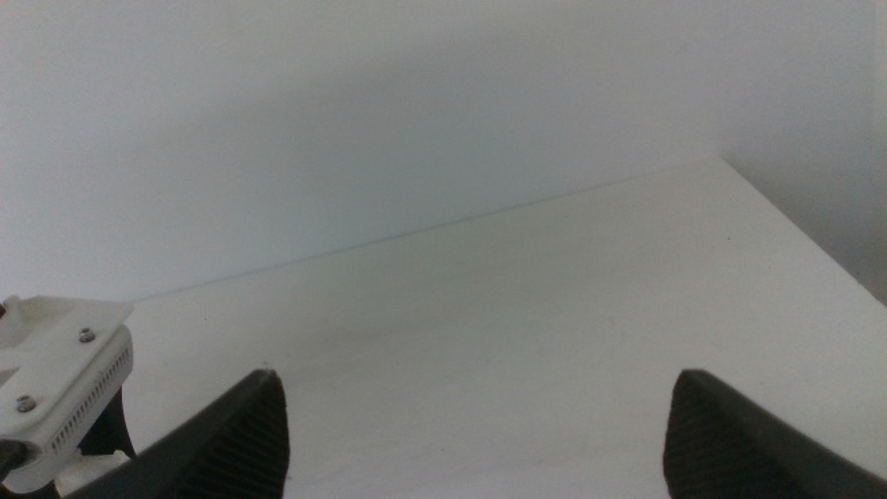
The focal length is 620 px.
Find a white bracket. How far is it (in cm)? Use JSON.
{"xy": [57, 374], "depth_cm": 27.7}
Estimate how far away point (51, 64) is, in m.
0.598
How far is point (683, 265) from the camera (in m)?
0.489
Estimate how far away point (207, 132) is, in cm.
63.0
